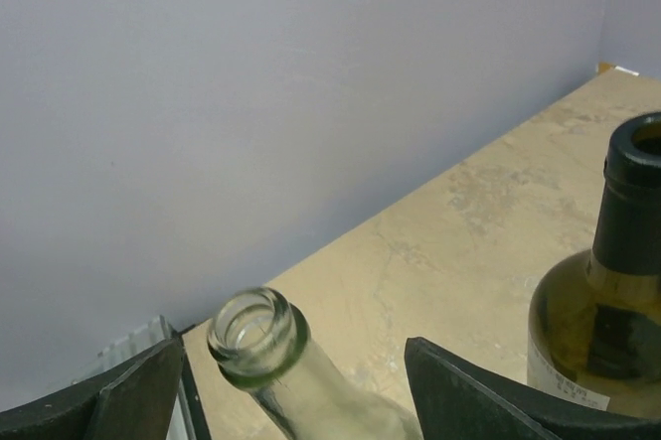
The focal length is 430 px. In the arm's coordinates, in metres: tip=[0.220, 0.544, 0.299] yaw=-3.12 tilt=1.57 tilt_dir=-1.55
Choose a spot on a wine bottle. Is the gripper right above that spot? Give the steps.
Wine bottle: pixel (621, 316)
Spot straight below the gripper: (293, 346)
Error right in the picture ~ 0.124 m
Error up in the picture ~ 0.025 m
Picture right, in the arm's axes = (cos(yaw), sin(yaw)) = (cos(-3.12), sin(-3.12)) = (-1.000, -0.022)
Picture up, in the arm's axes = (-sin(yaw), cos(yaw)) = (0.022, -1.000)
Move = error right * picture right + error up * picture up = 0.124 * (-1.000, -0.022) + 0.025 * (0.022, -1.000) = (-0.123, -0.028) m
Target = tip + move = (0.220, 0.544) + (-0.123, -0.028) = (0.097, 0.516) m
Length of the move = sqrt((-0.123)**2 + (-0.028)**2) = 0.126 m
Lined up (within 0.02 m)? 0.126 >= 0.02, so no
